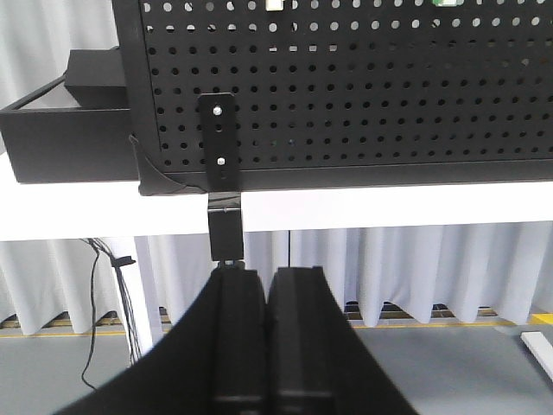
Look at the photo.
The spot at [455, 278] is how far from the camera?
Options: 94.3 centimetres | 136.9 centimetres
136.9 centimetres

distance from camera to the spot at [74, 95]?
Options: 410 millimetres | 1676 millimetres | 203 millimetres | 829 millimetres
410 millimetres

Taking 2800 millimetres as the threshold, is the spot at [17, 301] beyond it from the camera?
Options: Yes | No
No

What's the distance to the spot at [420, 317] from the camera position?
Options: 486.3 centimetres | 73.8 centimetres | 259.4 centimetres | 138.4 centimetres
138.4 centimetres

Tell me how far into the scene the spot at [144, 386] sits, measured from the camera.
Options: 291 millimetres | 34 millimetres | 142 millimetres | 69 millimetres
69 millimetres

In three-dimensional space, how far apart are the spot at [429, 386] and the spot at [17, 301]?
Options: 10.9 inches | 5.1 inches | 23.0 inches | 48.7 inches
48.7 inches

